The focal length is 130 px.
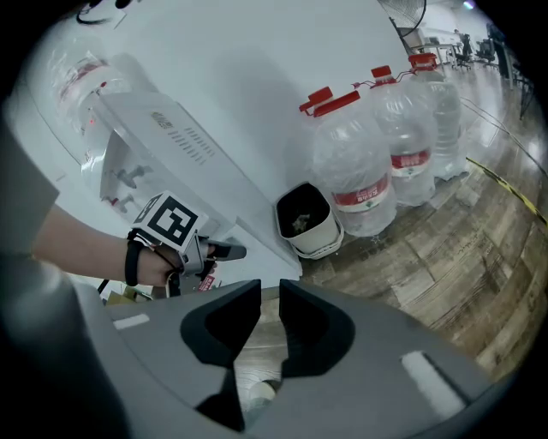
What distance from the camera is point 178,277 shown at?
0.149m

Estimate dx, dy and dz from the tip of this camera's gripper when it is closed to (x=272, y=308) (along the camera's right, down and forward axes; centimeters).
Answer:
(0.0, 35.4, 39.4)

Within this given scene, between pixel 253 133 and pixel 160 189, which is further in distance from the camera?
pixel 253 133

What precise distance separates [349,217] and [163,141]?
57.7cm

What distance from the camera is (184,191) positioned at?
0.230 meters

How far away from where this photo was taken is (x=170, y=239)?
13.6 centimetres

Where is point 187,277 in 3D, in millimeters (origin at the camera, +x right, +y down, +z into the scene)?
(-129, 92, 161)

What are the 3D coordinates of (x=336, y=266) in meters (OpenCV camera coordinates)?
(0.246, 0.201, 0.469)

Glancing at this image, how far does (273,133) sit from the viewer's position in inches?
16.70

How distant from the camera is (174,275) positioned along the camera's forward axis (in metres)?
0.147

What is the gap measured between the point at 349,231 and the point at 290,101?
523mm

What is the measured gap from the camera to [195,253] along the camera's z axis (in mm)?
163

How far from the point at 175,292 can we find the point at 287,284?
0.550 ft

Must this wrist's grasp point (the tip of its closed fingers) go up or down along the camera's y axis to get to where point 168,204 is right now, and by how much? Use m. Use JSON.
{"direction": "up", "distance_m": 0.068}

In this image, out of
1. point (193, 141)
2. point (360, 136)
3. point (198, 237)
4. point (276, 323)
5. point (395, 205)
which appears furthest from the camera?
point (276, 323)

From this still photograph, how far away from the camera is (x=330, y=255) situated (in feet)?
1.665

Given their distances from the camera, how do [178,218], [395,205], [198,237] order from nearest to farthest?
[178,218] → [198,237] → [395,205]

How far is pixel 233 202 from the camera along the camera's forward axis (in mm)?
338

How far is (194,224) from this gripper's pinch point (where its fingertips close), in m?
0.129

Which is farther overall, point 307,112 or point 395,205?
point 395,205

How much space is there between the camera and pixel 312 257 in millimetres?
492

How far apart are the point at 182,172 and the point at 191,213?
0.123 meters

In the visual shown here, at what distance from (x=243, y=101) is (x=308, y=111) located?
0.217 meters

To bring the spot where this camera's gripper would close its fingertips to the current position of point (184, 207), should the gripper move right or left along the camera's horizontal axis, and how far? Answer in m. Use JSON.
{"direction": "left", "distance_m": 0.120}

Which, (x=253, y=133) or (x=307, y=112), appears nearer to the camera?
(x=307, y=112)

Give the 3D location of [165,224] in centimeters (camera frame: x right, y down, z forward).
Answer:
(-13.7, 1.1, 13.5)

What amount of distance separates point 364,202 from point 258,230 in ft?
1.100
